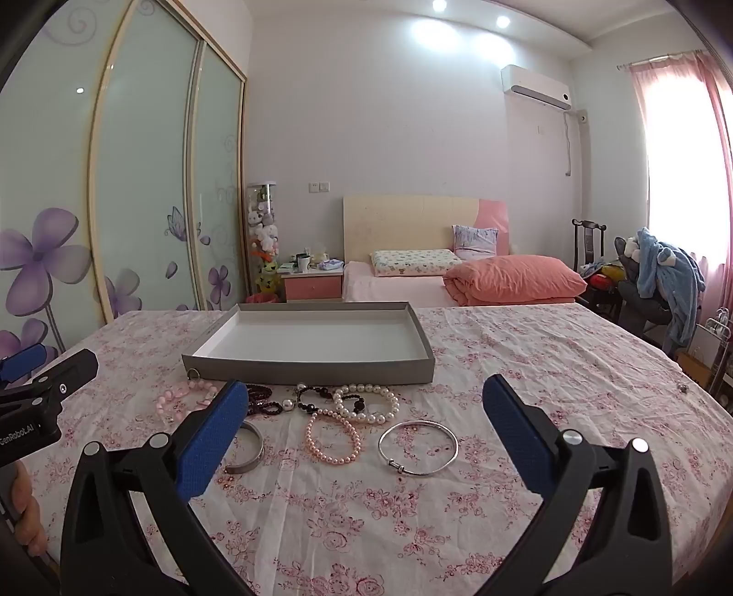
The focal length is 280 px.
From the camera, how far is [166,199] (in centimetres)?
116.5

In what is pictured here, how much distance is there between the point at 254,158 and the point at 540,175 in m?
2.734

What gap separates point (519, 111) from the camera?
205.3 cm

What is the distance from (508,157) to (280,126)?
2.109 meters

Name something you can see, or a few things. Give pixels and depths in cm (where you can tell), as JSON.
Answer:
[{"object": "silver cuff", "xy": [250, 447], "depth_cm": 22.2}, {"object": "thin silver bangle", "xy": [418, 447]}, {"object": "shallow grey tray", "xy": [316, 365], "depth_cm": 31.0}, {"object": "pink bead bracelet", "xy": [183, 397]}, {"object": "pink pearl bracelet", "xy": [333, 438]}, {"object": "white pearl bracelet", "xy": [367, 404]}]

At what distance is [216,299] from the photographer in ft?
5.876

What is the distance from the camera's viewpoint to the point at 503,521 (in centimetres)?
14.0

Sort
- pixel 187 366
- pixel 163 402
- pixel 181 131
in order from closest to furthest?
pixel 163 402
pixel 187 366
pixel 181 131

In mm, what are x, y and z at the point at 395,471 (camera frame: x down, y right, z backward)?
(145, 24, -202)

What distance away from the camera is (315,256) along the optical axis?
89.96 inches

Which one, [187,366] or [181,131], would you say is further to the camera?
[181,131]

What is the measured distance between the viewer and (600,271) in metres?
1.736

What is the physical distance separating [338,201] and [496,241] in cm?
141.6

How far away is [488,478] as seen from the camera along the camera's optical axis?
18.4 cm

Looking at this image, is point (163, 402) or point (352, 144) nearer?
point (163, 402)

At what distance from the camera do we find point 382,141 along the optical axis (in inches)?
84.12

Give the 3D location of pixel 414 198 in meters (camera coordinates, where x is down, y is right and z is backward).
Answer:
(-0.829, 0.409, -2.242)

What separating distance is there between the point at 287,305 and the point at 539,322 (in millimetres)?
491
